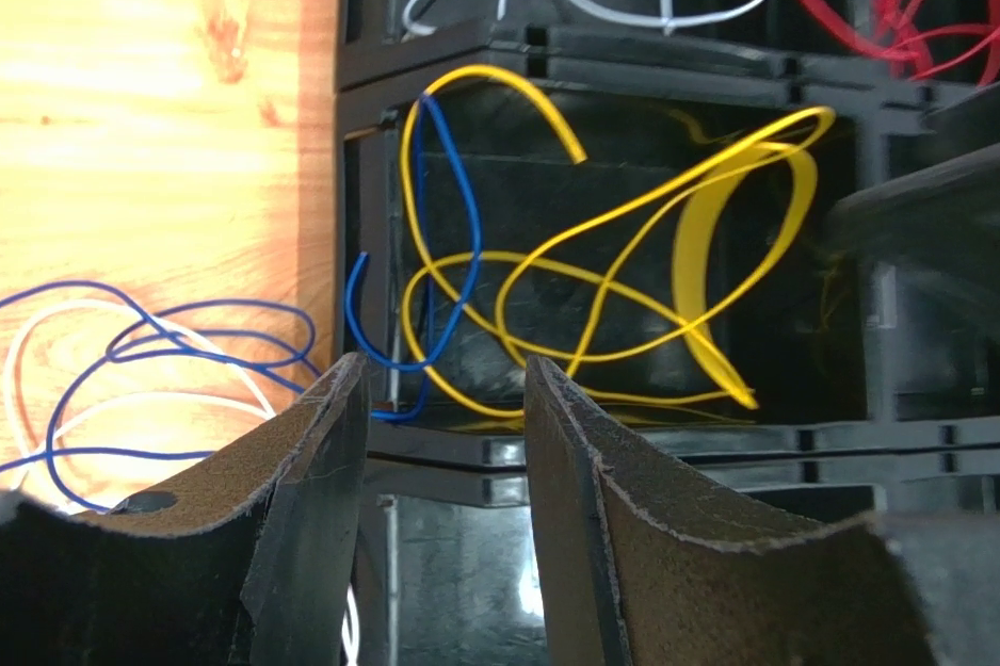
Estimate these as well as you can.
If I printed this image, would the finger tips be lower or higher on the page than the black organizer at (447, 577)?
Higher

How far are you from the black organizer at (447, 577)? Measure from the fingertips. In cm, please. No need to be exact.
Around 14 cm

